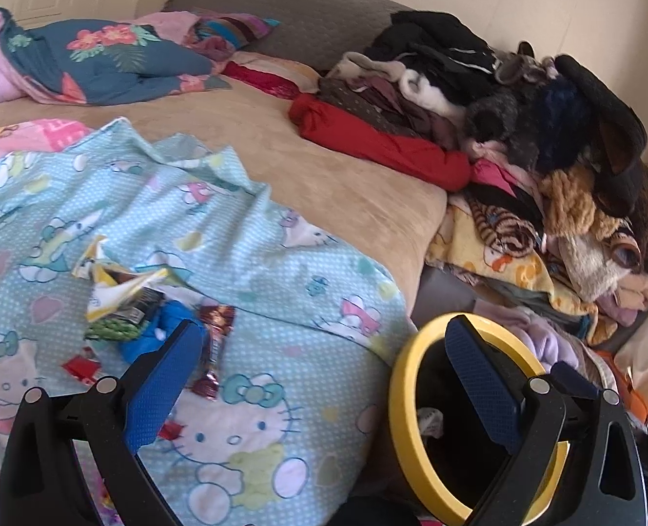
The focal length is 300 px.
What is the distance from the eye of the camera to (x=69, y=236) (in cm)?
22.2

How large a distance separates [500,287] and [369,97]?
0.684 meters

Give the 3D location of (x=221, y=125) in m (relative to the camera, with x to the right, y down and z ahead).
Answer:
(-0.243, -0.324, 0.628)

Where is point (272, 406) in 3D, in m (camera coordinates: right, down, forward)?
(-0.039, 0.113, 0.215)

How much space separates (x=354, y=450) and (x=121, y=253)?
0.294m

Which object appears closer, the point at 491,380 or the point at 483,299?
the point at 491,380

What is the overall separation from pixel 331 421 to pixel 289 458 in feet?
0.166

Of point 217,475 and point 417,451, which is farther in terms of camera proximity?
point 417,451

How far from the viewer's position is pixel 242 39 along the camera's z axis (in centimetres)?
113.7

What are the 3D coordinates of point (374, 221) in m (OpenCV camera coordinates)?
(0.086, -0.070, 0.506)

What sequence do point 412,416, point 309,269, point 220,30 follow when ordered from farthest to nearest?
point 220,30
point 309,269
point 412,416

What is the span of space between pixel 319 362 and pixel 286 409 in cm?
5.8

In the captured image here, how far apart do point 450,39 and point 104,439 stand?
1.215 m

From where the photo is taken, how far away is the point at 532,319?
65.6 centimetres

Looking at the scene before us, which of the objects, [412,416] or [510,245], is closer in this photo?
[412,416]

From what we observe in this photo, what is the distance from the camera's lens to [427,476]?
17.5 centimetres

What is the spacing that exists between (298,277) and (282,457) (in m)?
0.189

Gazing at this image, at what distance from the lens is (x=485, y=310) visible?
0.755 metres

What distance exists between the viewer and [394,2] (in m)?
1.078

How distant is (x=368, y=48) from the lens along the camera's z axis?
0.829 metres

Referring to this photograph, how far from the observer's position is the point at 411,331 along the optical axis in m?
0.353

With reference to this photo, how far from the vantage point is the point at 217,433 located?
182 millimetres

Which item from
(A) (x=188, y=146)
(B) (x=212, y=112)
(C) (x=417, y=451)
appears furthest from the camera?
(B) (x=212, y=112)
